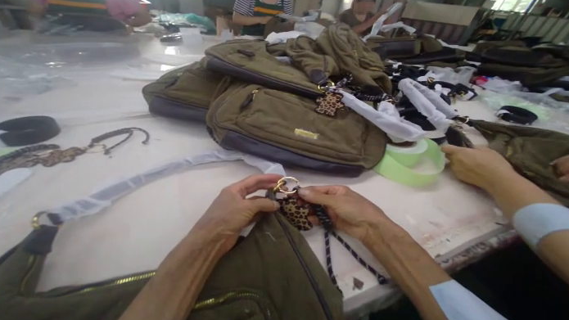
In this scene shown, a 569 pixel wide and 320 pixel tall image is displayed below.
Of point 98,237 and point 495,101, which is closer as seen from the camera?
point 98,237

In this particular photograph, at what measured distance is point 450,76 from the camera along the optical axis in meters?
0.959

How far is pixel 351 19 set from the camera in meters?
1.793

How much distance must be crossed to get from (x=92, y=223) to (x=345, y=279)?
1.085 ft

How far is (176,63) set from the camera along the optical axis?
981 millimetres

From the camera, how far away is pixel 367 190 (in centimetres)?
48.2

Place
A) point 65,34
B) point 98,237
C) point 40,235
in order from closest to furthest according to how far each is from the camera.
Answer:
1. point 40,235
2. point 98,237
3. point 65,34

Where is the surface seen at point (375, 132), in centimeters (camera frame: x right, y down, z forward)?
(17.4, -7.2, 48.0)

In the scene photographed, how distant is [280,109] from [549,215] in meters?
0.408

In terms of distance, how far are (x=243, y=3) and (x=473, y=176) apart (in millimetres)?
1853

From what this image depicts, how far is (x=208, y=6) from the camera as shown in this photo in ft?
18.344

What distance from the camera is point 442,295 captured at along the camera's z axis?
293mm

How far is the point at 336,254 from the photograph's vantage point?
36.2cm

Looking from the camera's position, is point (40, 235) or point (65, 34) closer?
point (40, 235)

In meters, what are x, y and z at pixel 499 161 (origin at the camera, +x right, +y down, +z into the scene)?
(0.361, 0.002, 0.426)

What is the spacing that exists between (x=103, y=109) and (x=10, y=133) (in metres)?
0.170

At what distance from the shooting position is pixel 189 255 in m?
0.280

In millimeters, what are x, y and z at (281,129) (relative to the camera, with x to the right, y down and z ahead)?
(-6, -71, 433)

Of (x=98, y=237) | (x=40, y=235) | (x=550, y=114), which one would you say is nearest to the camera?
(x=40, y=235)

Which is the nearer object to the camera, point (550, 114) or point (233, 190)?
point (233, 190)

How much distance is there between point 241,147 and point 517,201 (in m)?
0.441

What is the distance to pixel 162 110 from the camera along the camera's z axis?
55.1 cm

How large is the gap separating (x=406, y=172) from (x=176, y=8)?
24.702ft
